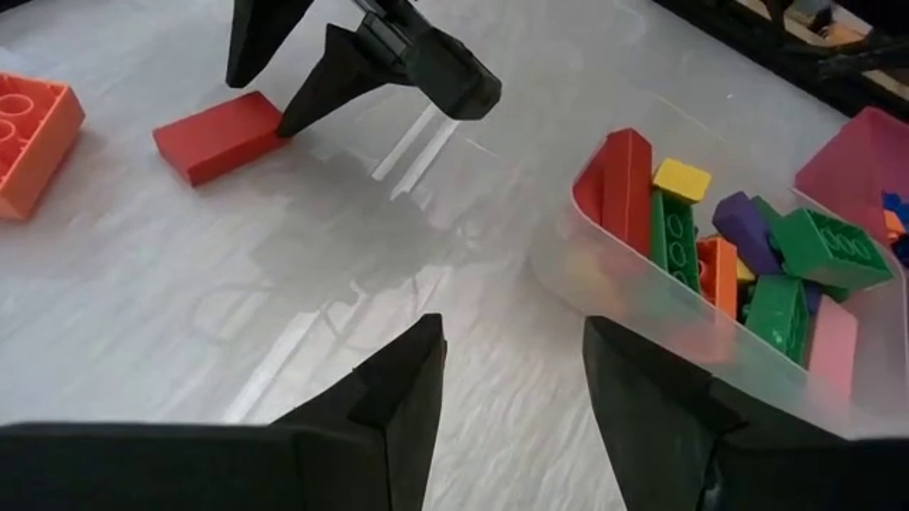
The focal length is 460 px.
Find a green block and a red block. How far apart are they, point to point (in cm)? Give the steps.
Green block: at (831, 256), depth ≈ 22.3 cm
Red block: at (219, 139), depth ≈ 23.5 cm
Difference in the image plane ≈ 31.2 cm
Depth difference = 23.5 − 22.3 = 1.2 cm
Total distance = √(difference in the image plane² + depth difference²) = √(31.2² + 1.2²) = 31.2 cm
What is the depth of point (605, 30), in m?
0.441
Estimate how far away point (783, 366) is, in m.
0.203
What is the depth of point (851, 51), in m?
0.463
